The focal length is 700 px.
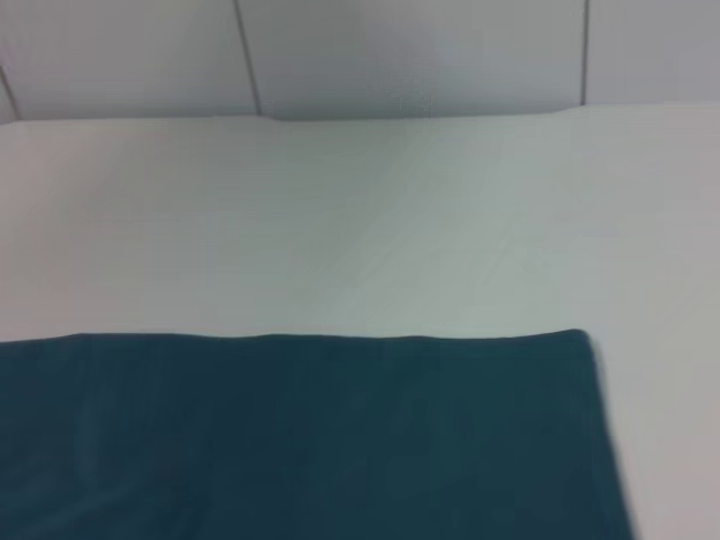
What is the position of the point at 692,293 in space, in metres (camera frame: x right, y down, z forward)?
(0.218, 0.015, 0.459)

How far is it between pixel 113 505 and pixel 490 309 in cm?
26.0

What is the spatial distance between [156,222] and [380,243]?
223mm

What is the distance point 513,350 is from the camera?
1.430ft

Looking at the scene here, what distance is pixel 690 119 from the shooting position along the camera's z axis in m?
0.680

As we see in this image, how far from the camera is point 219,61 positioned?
0.810 m

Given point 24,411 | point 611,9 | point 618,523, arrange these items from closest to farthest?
point 618,523
point 24,411
point 611,9

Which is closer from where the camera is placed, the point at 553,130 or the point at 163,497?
the point at 163,497

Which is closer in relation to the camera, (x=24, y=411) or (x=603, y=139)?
(x=24, y=411)

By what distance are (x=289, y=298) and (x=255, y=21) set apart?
388 millimetres

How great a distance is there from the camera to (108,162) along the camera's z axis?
0.793m

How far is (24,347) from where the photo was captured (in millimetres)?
501

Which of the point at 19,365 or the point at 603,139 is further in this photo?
the point at 603,139

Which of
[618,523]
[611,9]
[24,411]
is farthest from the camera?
[611,9]

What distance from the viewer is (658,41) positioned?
673 mm

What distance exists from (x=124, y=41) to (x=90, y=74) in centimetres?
7.3

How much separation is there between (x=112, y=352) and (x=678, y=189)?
1.504 feet

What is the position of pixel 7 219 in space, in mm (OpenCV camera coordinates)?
(-354, -51, 715)

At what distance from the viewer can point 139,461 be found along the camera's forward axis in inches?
15.67

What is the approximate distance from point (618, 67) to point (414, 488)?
1.692ft

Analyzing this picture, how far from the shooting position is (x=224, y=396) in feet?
1.429

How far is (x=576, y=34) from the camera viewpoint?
2.264 feet

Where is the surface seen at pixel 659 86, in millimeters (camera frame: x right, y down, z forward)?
(297, -182, 698)
